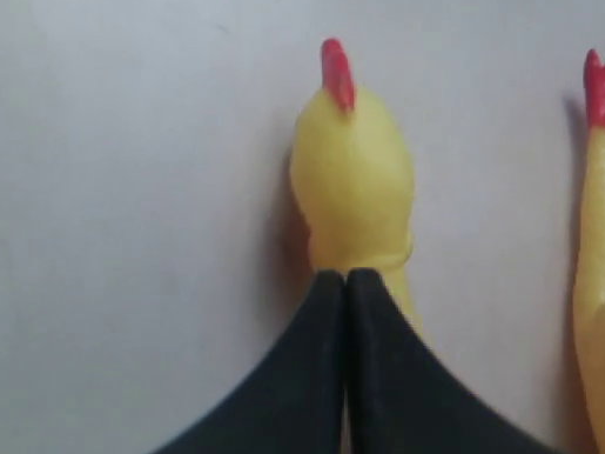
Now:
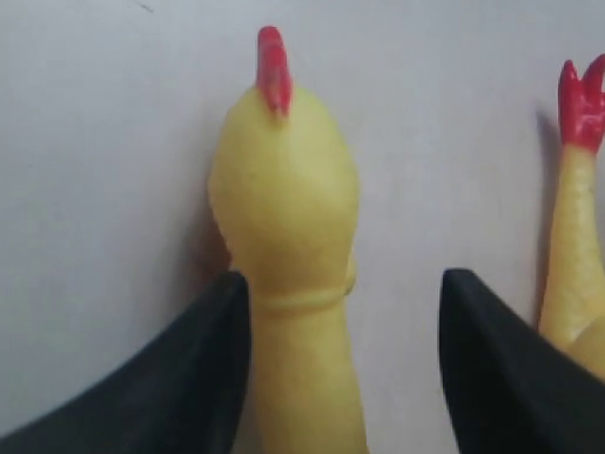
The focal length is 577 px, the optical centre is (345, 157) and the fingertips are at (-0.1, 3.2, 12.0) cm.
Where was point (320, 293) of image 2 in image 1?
[385, 257]
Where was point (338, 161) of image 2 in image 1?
[396, 147]
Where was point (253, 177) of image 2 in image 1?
[329, 164]
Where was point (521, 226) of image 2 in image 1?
[553, 204]
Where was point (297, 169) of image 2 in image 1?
[364, 155]
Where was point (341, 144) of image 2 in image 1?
[397, 132]
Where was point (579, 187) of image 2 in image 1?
out of view
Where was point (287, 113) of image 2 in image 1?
[353, 109]
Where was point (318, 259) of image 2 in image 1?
[384, 228]
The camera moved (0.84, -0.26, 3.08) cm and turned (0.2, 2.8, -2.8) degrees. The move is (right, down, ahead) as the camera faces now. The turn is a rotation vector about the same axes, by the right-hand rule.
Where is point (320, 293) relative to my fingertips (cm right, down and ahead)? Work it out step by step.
In image 1: (385, 257)
Lens distortion: small
Without the rotation = (385, 257) rotated by (-0.2, -2.8, 2.8) degrees = (352, 260)
Shift in y = 260 - 293 = -33 px
Pixels from centre = 260 - 157 = 103 px
Depth = (focal length × move down - pixels from centre × move ahead) / shift = (577 × (-0.26) - 103 × 3.08) / (-33) = (-150.02 - 317.24) / (-33) = -467.26 / (-33) = 14.2 cm
Right of the camera = (x - centre x) × depth / focal length = (320 - 345) × 14.2 / 577 = -0.6 cm
Down from the camera = (y - centre y) × depth / focal length = (293 - 157) × 14.2 / 577 = 3.3 cm
Offset = (right, down, depth) - fingertips = (-0.6, 3.3, 14.2) - (-0.1, 3.2, 12.0) = (-0.5, 0.1, 2.2) cm
Is that point where the fingertips would close? no
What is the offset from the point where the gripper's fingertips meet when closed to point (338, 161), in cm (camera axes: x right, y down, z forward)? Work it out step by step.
In image 1: (396, 147)
Lens distortion: small
Without the rotation = (396, 147) rotated by (-0.2, -2.8, 2.8) degrees = (368, 151)
Shift in x = 368 - 338 = 30 px
Pixels from centre = 368 - 345 = 23 px
Depth = (focal length × move right - pixels from centre × move ahead) / shift = (577 × 0.84 - 23 × 3.08) / 30 = (484.68 - 70.84) / 30 = 413.84 / 30 = 13.8 cm
Right of the camera = (x - centre x) × depth / focal length = (338 - 345) × 13.8 / 577 = -0.2 cm
Down from the camera = (y - centre y) × depth / focal length = (161 - 157) × 13.8 / 577 = 0.1 cm
Offset = (right, down, depth) - fingertips = (-0.2, 0.1, 13.8) - (-0.1, 3.2, 12.0) = (-0.1, -3.1, 1.8) cm
Is that point where the fingertips would close? no
